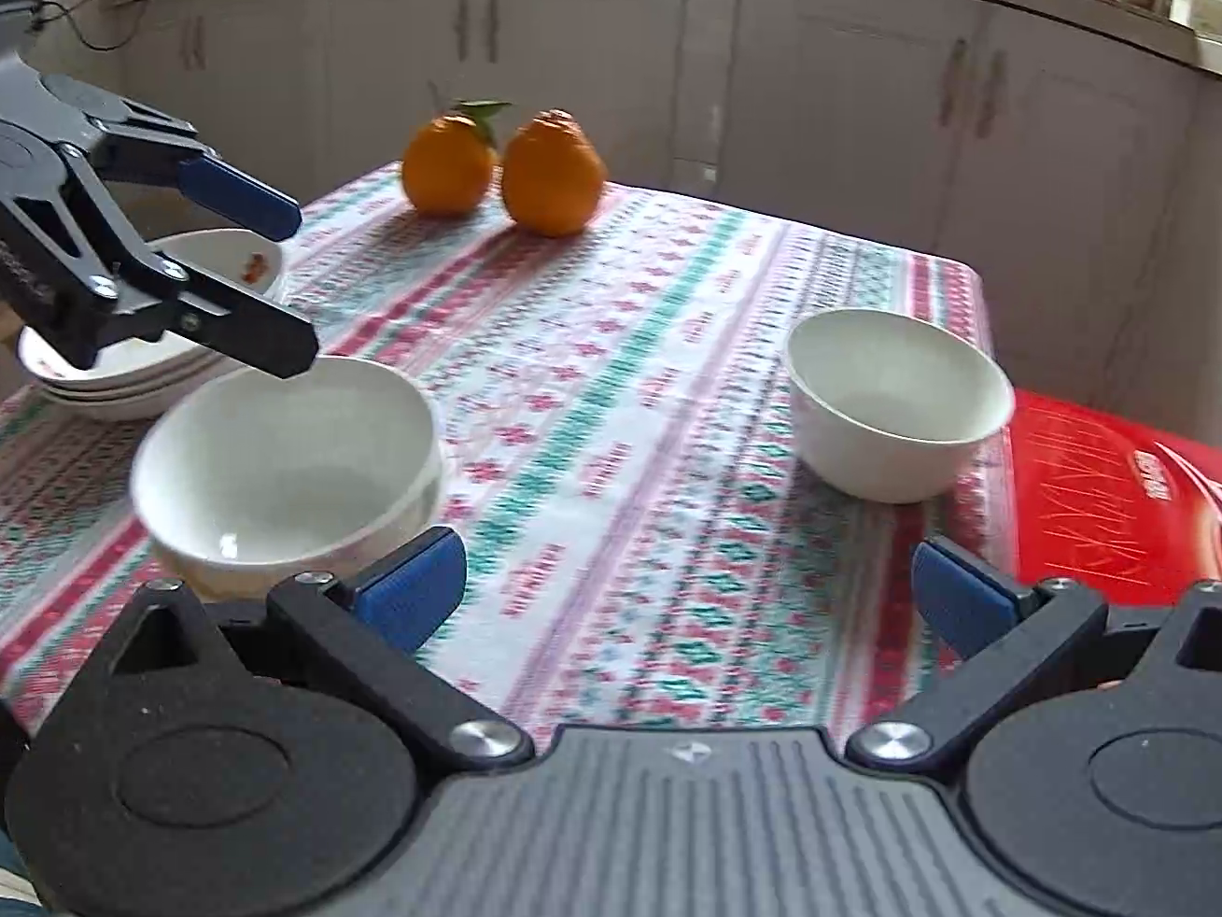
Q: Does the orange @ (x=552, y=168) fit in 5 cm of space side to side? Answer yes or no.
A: No
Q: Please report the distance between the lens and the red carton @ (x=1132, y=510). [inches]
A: It's about 13.0 in away.
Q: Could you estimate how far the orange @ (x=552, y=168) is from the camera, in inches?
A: That's 18.8 in.
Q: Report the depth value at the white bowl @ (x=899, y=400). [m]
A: 0.346 m or so.
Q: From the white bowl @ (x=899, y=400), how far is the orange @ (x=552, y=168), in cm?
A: Estimated: 29.4 cm.
